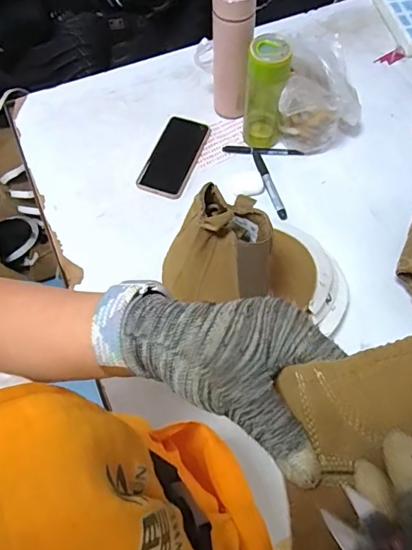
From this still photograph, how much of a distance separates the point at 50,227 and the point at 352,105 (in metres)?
0.553

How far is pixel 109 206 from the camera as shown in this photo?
773 millimetres

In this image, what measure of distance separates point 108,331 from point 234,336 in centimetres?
8.2

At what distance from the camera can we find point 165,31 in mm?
1494

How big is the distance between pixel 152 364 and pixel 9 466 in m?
0.088

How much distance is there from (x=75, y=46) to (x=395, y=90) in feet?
3.361

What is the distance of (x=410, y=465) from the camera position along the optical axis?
211mm

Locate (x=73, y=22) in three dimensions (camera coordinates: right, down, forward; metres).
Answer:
(-0.420, -0.803, 1.464)

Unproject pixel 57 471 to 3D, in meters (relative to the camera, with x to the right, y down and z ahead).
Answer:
(-0.074, 0.097, 0.238)

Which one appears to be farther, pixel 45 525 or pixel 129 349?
pixel 129 349

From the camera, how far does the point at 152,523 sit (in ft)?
0.914

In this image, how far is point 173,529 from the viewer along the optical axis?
0.303 metres

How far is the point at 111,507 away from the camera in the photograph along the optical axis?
25.4 centimetres

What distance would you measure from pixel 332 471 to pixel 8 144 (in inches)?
56.80

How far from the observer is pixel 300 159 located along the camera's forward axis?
81.4 centimetres

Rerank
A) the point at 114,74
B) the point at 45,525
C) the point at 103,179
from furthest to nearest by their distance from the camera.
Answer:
the point at 114,74
the point at 103,179
the point at 45,525

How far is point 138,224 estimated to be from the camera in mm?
756

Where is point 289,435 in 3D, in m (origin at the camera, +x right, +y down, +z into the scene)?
(0.043, 0.081, 0.240)

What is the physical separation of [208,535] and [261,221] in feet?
0.927

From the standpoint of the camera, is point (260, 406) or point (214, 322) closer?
point (260, 406)

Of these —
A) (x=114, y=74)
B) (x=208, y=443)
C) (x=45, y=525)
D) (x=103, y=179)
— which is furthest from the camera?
(x=114, y=74)

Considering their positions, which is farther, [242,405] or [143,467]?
[143,467]

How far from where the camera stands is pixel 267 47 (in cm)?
67.4
